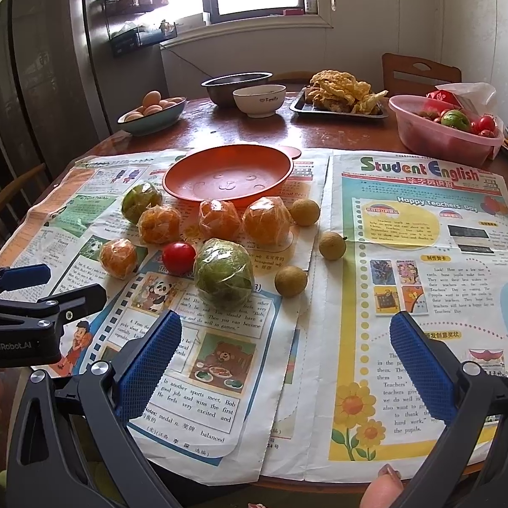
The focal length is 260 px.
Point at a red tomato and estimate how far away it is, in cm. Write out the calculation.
Location: (179, 254)
Edges: (179, 242), (179, 275)
Size in pixels = 275 - 242 = 33 px
Physical size ~ 2.7 cm
Distance from the camera = focal length * physical size / size in pixels = 260 * 2.7 / 33 = 21.3 cm
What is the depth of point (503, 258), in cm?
19.9
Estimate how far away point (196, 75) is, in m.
1.13
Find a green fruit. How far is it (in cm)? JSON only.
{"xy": [455, 119], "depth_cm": 28.2}
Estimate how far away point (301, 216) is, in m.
0.24
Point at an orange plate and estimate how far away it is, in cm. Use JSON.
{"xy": [240, 174], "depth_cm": 31.9}
